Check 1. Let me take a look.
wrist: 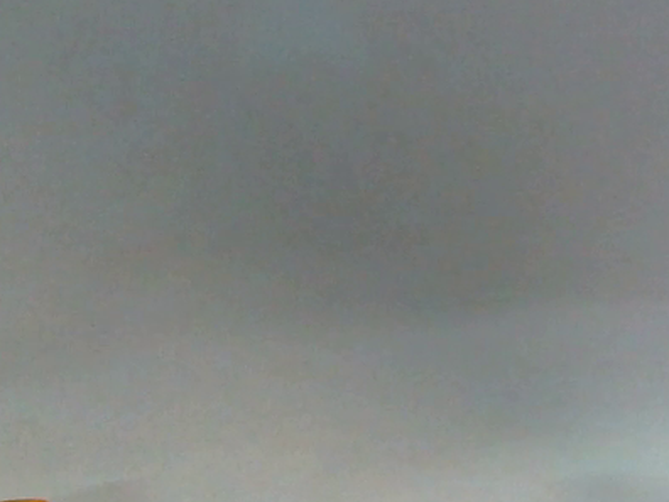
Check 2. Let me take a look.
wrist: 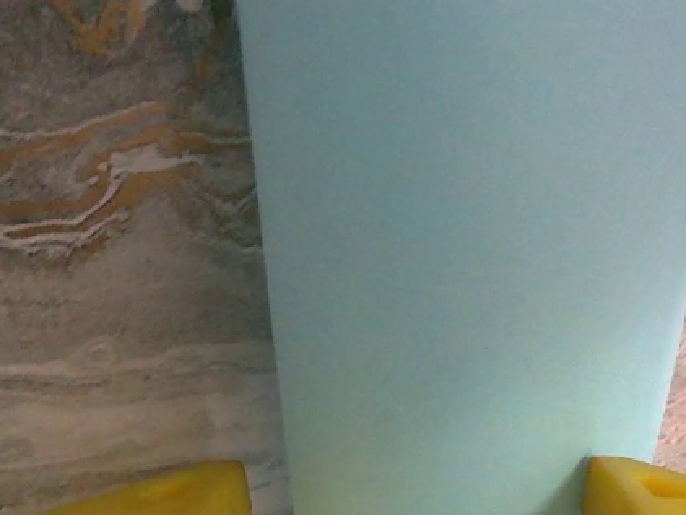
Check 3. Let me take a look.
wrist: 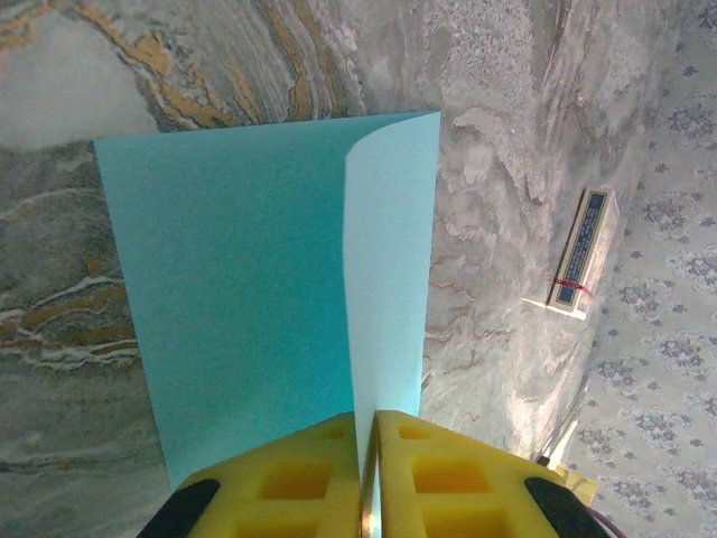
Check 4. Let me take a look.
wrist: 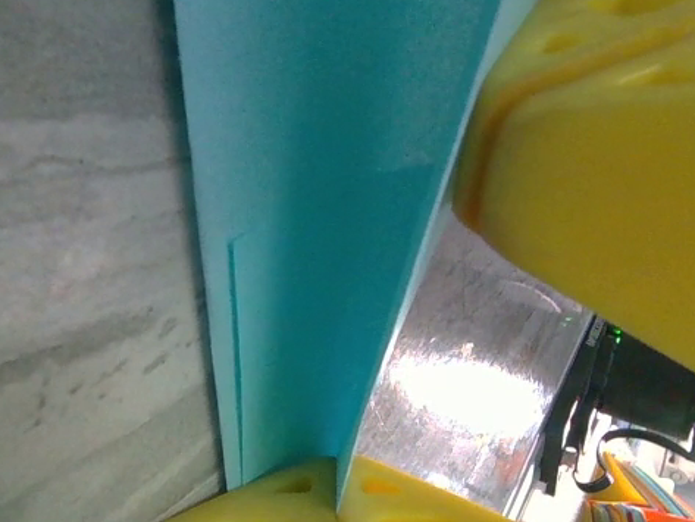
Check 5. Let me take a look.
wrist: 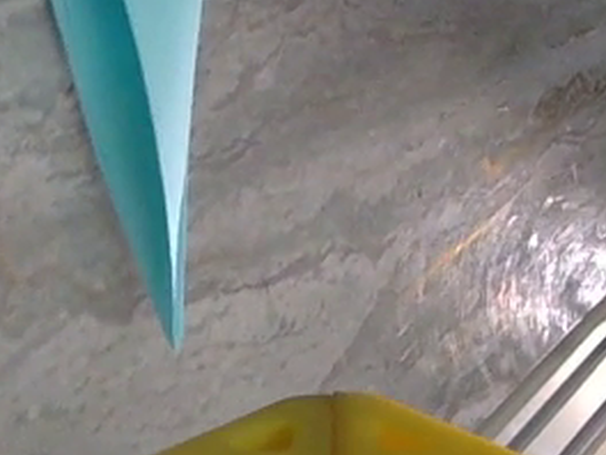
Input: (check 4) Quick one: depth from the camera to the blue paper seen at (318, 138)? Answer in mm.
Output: 58 millimetres or so.
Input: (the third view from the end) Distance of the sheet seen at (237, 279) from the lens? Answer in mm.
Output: Somewhere near 84 millimetres.
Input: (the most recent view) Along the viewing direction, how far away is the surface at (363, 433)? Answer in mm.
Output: Estimated at 83 millimetres.
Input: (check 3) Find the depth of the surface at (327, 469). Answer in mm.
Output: Estimated at 68 millimetres.
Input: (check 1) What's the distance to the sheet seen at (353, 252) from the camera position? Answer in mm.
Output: I'd estimate 119 millimetres.
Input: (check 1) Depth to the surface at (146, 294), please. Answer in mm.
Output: Roughly 118 millimetres.
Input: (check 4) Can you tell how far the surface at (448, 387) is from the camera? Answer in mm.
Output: The camera is 157 millimetres from the surface at (448, 387).
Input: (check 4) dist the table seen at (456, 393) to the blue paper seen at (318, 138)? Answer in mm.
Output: About 121 millimetres apart.
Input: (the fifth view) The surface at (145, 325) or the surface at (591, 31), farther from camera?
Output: The surface at (591, 31) is more distant.
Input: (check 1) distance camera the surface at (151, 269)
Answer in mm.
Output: 117 millimetres.
